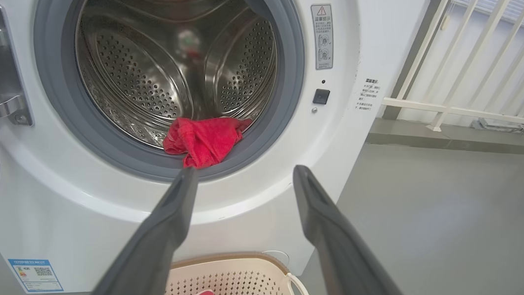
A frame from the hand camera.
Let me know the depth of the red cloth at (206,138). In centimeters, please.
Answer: I'd estimate 39.1 cm.
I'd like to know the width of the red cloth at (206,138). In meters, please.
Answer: Around 0.078 m, I'd say.
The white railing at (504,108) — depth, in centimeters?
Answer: 161.5 cm from the camera.
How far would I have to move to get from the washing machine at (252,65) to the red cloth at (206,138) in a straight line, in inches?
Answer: About 14.8 in apart.
